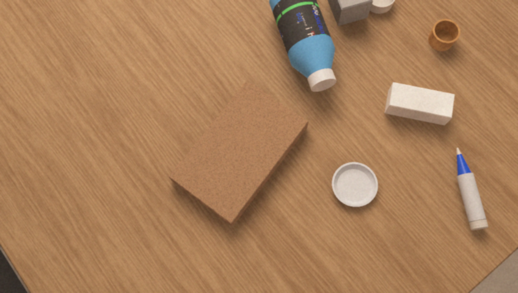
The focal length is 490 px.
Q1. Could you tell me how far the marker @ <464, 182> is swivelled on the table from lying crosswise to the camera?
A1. ~82 degrees

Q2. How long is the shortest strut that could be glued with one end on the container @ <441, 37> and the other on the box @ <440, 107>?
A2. ~64 mm

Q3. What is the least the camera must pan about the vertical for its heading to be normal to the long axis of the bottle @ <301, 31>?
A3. ~73 degrees

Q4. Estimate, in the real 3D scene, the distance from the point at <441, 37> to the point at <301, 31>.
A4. ~181 mm

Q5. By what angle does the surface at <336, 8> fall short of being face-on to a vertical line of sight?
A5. ~90 degrees

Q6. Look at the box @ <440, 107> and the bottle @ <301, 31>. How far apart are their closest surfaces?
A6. ~63 mm

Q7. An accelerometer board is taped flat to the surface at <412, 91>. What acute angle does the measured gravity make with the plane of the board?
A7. ~90 degrees

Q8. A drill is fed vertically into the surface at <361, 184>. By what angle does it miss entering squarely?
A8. ~0 degrees

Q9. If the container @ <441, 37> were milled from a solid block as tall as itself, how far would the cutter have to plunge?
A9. ~19 mm

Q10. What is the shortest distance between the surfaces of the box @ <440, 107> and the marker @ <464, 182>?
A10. ~31 mm

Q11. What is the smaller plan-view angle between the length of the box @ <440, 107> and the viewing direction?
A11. ~72 degrees

